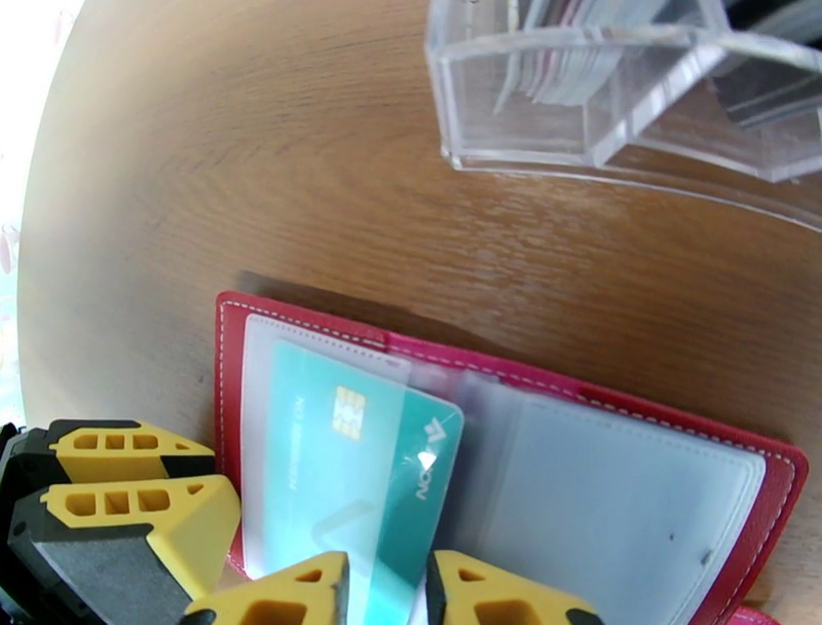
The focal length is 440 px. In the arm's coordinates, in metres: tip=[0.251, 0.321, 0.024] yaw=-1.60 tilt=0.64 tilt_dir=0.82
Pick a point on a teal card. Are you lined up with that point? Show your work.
Teal card: at (349, 463)
Spot straight below the gripper: (421, 549)
Offset right in the image ≈ -0.020 m
Offset up in the image ≈ 0.018 m
Image right, in the arm's axes = (cos(yaw), sin(yaw)) = (cos(-1.60), sin(-1.60)) = (-0.029, -1.000)
Image up, in the arm's axes = (-sin(yaw), cos(yaw)) = (1.000, -0.029)
Move = offset right · image right + offset up · image up = -0.020 · (-0.029, -1.000) + 0.018 · (1.000, -0.029) = (0.019, 0.019) m
Target = tip + move = (0.251, 0.321) + (0.019, 0.019) = (0.270, 0.340) m
Length of the move = √(0.019² + 0.019²) = 0.027 m
Lined up (within 0.02 m)? 0.027 ≥ 0.02, so no
